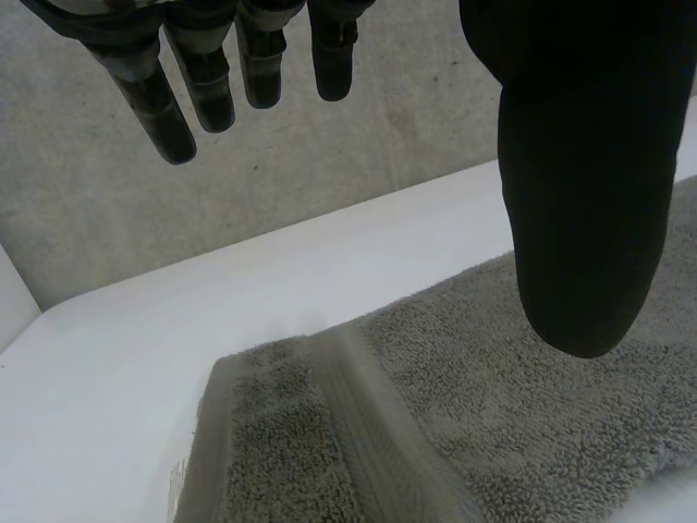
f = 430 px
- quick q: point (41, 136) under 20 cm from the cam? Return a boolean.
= False
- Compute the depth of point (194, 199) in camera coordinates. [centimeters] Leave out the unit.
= 63.0
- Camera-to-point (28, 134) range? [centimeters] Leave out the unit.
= 55.3
